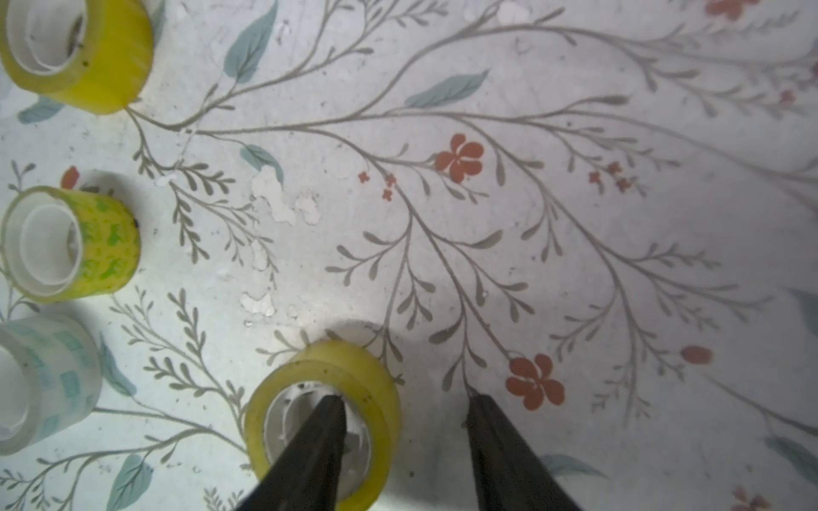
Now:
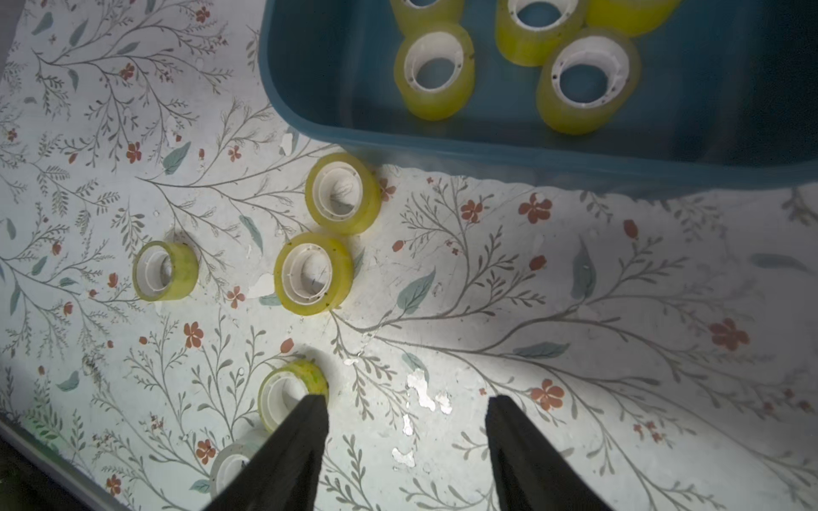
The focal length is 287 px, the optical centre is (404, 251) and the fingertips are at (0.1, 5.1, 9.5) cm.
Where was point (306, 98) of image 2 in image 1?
out of view
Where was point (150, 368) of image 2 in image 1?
out of view
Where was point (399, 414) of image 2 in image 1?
[245, 242]
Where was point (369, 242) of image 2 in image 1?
out of view
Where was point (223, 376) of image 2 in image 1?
out of view
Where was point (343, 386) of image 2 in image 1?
[159, 220]
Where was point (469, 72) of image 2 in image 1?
out of view
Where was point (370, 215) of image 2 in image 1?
out of view
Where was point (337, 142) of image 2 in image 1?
out of view
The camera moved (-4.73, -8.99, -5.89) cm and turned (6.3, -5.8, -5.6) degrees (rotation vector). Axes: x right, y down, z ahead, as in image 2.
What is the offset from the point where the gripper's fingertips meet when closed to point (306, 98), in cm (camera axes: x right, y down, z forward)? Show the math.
In image 1: out of view, so can't triangulate
Estimated depth ≈ 16.3 cm
Right of the camera ≈ -5.6 cm
Down from the camera ≈ -8.1 cm
Offset = (right, down, depth) - fingertips = (-5.6, -8.1, 16.3) - (0.1, 5.1, 9.5) = (-5.7, -13.2, 6.8) cm
Between the fingers? no
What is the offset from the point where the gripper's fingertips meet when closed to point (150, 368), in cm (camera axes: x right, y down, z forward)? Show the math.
In image 1: out of view, so can't triangulate
Estimated depth ≈ 22.8 cm
Right of the camera ≈ -20.3 cm
Down from the camera ≈ 8.8 cm
Offset = (right, down, depth) - fingertips = (-20.3, 8.8, 22.8) - (0.1, 5.1, 9.5) = (-20.4, 3.7, 13.3) cm
Between the fingers? no
